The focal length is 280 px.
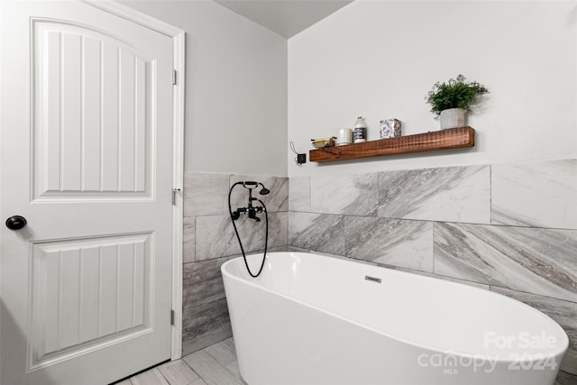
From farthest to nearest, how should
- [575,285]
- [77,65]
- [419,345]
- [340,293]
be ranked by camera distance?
[340,293], [77,65], [575,285], [419,345]

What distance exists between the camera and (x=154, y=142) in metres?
1.84

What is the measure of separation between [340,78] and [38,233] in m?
2.22

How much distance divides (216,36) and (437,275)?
2.30 meters

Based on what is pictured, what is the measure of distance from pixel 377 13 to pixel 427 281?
1.88 metres

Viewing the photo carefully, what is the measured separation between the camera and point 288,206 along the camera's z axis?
2656 millimetres

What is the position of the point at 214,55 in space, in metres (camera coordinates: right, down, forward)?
(-0.57, -1.05, 2.16)

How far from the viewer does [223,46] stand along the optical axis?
2215 millimetres

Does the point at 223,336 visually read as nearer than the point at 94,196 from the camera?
No

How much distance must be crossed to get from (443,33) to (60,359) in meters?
2.89

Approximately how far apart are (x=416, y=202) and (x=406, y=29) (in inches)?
46.2

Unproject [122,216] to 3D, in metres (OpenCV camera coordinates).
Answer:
(-1.00, 0.15, 1.70)

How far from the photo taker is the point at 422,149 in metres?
1.72

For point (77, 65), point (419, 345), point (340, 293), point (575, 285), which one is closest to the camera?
point (419, 345)

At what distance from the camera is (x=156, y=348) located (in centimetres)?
185

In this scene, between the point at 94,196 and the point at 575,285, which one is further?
the point at 94,196

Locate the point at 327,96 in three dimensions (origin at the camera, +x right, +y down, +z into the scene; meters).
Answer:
(0.33, -0.82, 2.39)

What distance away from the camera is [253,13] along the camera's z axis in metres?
2.32

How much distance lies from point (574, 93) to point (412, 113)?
0.76 metres

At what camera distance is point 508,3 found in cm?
152

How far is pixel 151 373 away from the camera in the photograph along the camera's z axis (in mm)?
1779

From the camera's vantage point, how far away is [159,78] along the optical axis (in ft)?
6.09

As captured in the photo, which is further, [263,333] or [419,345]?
[263,333]
